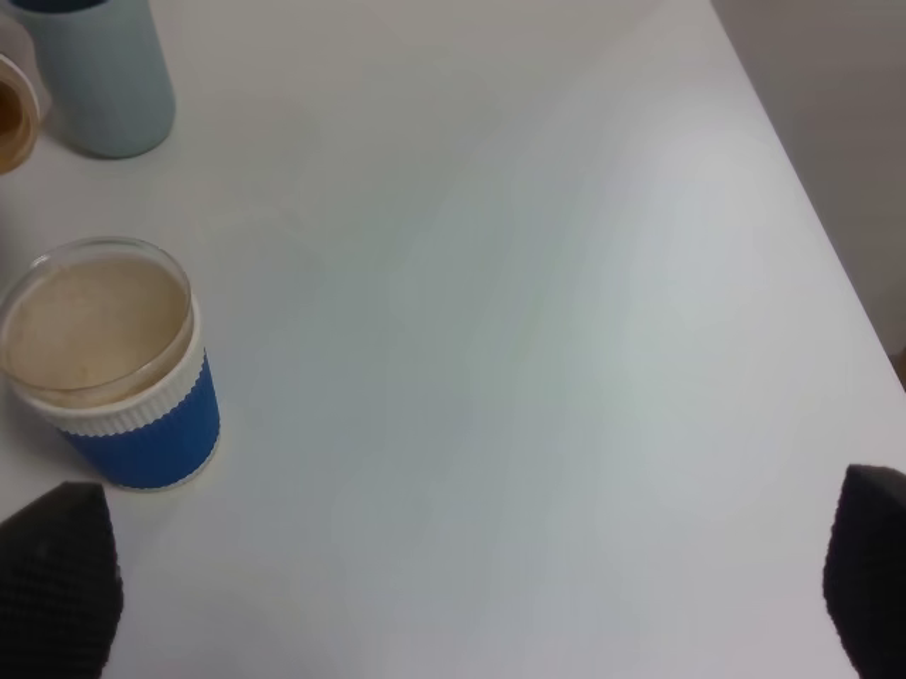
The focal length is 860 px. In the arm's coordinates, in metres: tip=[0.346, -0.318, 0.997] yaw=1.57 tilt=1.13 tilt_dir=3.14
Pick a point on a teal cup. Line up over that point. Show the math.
Teal cup: pixel (99, 55)
Spot straight below the gripper: below the image
Offset right in the image ~ -0.172 m
Offset up in the image ~ 0.352 m
Image right, in the arm's axes = (cos(yaw), sin(yaw)) = (cos(1.57), sin(1.57)) = (0.001, 1.000)
Image up, in the arm's axes = (-sin(yaw), cos(yaw)) = (-1.000, 0.001)
Move = offset right * image right + offset up * image up = -0.172 * (0.001, 1.000) + 0.352 * (-1.000, 0.001) = (-0.352, -0.172) m
Target = tip + move = (0.346, -0.318) + (-0.352, -0.172) = (-0.006, -0.490) m
Distance to move = sqrt((-0.352)**2 + (-0.172)**2) = 0.392 m
Already lined up (within 0.02 m)? 0.392 >= 0.02, so no
